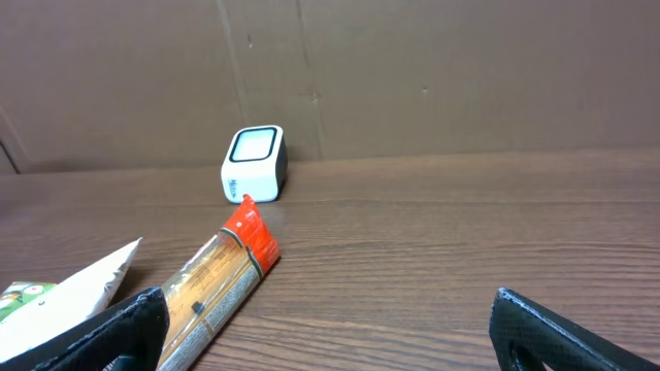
Prompt: If we keep only the pixel columns to the right of the long packet at 207,289's center, is the green packet at 22,293's center kept?
Response: No.

Prompt: After turning this image a quarter turn clockwise, is the green packet at 22,293 below or above the long packet at 207,289?
Response: Above.

